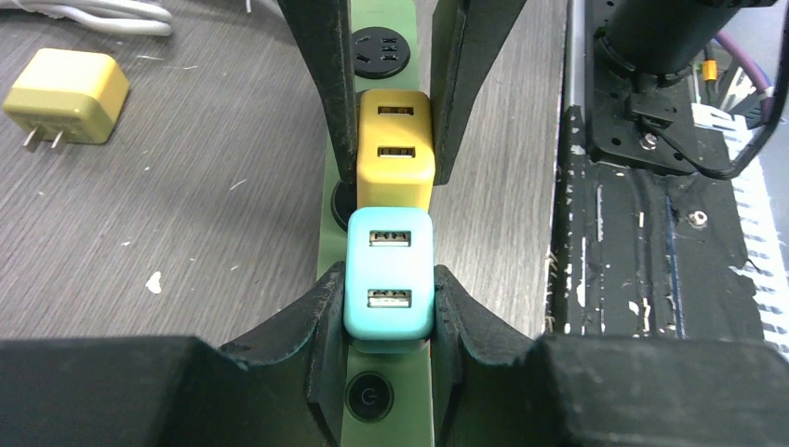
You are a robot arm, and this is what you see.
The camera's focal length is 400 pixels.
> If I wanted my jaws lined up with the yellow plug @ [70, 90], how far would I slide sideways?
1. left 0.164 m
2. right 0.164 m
1
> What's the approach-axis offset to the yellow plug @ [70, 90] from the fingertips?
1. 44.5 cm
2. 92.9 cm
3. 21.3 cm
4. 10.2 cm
4
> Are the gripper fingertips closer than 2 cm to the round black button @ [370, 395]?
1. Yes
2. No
2
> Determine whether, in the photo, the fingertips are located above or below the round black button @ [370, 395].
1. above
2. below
1
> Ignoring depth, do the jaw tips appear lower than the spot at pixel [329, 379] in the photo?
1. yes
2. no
2
